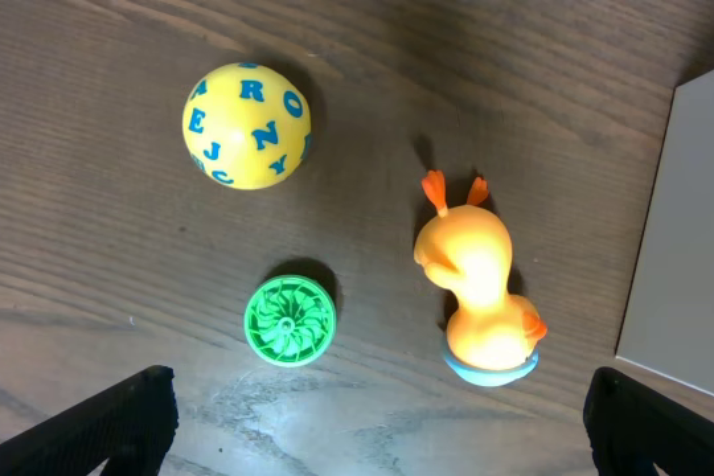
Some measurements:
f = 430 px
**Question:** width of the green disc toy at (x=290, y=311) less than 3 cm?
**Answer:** no

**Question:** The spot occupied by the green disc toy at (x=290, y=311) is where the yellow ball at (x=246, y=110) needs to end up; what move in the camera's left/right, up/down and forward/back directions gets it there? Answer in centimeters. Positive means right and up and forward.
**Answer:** 1.3, -10.1, 3.8

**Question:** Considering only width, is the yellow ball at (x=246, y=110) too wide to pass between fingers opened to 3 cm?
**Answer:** yes

